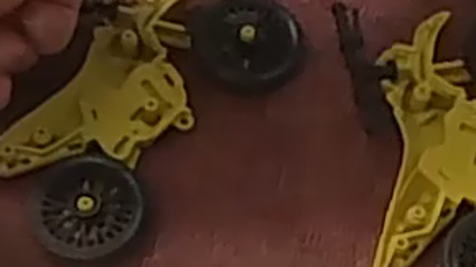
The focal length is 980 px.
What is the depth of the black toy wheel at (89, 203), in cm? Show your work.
Endpoints: (32, 209), (145, 209)
Actual size: about 3.6 cm
Apparent size = 145 - 32 = 113 px
Distance = focal length * actual size / apparent size = 980 * 3.6 / 113 = 31.2 cm
